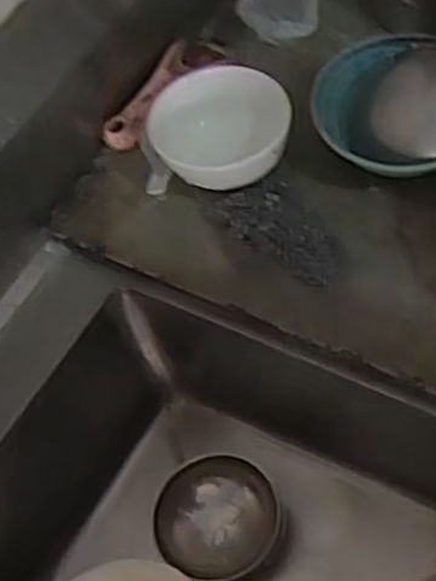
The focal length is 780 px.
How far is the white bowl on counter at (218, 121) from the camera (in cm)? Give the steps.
Edge pixels: (143, 129), (290, 129)
Physical span ≈ 12.0 cm
Span in the image = 290 - 143 = 147 px
Depth = focal length · physical span / span in the image = 780 · 12.0 / 147 = 63.7 cm
